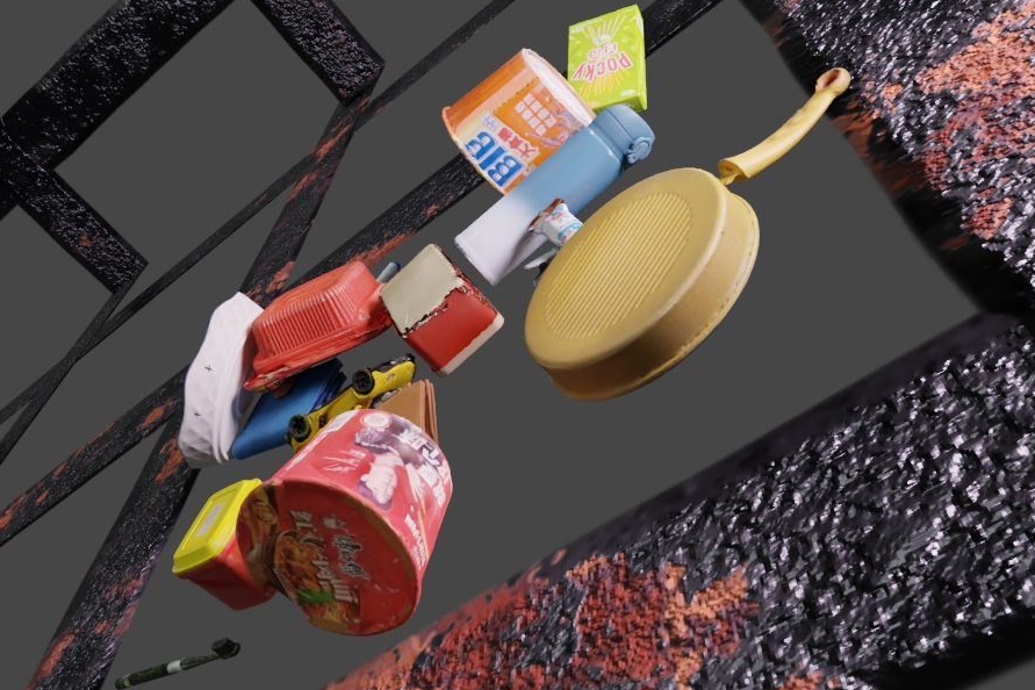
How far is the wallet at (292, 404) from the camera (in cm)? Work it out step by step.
Opposite edges: (235, 458), (337, 358)
Physical span across the line of sight ≈ 16.0 cm
Apparent span = √((337 - 235)² + (458 - 358)²) = 143 px
Focal length ≈ 1070 px
Depth = focal length × physical span / apparent span = 1070 × 16.0 / 143 = 119.7 cm
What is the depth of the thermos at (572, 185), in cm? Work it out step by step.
Opposite edges: (473, 264), (642, 118)
Physical span across the line of sight ≈ 22.4 cm
Apparent span = √((642 - 473)² + (264 - 118)²) = 223 px
Depth = focal length × physical span / apparent span = 1070 × 22.4 / 223 = 107.5 cm
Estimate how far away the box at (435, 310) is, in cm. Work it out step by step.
Opposite edges: (401, 269), (475, 351)
Physical span across the line of sight ≈ 11.0 cm
Apparent span = √((475 - 401)² + (351 - 269)²) = 110 px
Depth = focal length × physical span / apparent span = 1070 × 11.0 / 110 = 107.0 cm
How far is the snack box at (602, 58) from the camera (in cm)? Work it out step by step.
Opposite edges: (635, 5), (635, 110)
Physical span across the line of sight ≈ 12.1 cm
Apparent span = 110 - 5 = 105 px
Depth = focal length × physical span / apparent span = 1070 × 12.1 / 105 = 123.3 cm
